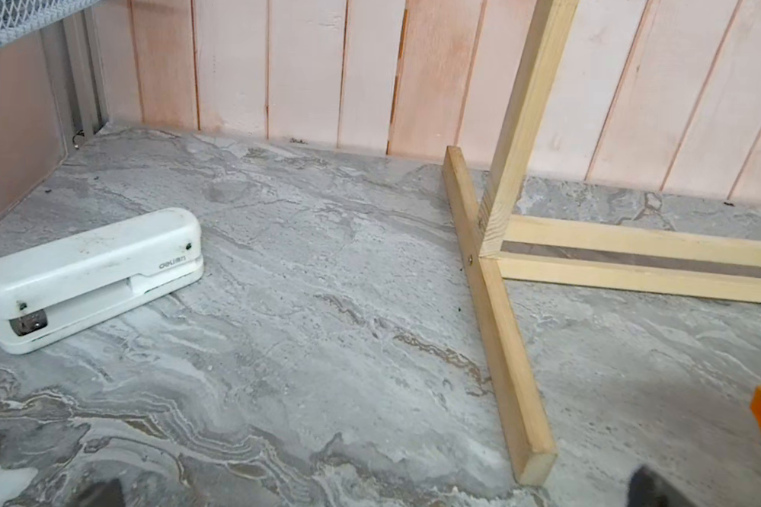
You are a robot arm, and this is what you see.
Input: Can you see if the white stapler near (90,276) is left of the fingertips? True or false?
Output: True
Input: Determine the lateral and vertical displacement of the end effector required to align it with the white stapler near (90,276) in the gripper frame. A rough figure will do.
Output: Move 5 inches to the left and 2 inches down.
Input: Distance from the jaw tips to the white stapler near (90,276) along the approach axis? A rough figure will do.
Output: It's 6 inches.
